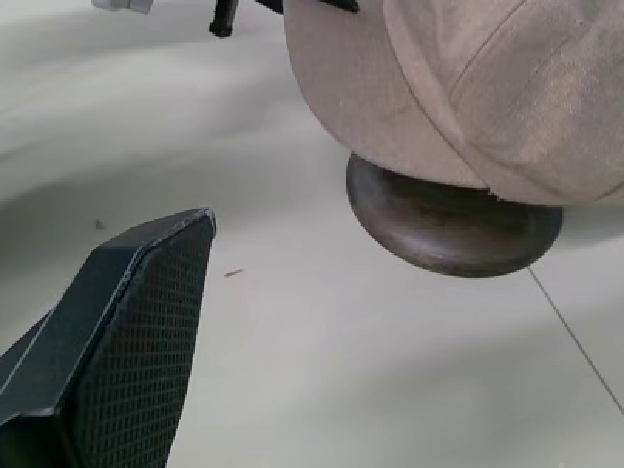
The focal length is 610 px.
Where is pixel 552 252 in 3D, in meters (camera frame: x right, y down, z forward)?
(0.156, 0.012, 0.391)

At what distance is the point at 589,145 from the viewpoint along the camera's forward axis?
0.879 feet

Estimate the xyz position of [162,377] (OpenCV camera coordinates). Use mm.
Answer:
(-19, 18, 81)

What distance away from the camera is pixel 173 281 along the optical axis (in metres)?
0.084

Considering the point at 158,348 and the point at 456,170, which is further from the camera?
the point at 456,170

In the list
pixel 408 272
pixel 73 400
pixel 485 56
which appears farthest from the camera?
pixel 408 272

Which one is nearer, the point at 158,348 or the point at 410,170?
the point at 158,348

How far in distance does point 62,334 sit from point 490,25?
0.236 metres

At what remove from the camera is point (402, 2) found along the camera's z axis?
29.6 cm

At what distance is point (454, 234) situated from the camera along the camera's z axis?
383 mm

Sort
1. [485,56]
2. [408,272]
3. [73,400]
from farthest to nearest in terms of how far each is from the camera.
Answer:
1. [408,272]
2. [485,56]
3. [73,400]

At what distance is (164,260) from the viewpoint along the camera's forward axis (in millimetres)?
81

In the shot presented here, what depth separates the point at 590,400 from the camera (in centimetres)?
32.3

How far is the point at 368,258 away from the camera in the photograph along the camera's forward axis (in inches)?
15.05

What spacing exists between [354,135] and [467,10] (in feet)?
0.280

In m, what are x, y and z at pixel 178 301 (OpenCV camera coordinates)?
(-0.018, 0.009, 0.086)

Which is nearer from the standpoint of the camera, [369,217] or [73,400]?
[73,400]

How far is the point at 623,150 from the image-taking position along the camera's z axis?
0.891 ft

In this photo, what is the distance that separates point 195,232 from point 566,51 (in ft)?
0.721

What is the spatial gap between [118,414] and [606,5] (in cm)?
26.5

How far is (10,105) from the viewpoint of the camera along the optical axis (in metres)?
0.453
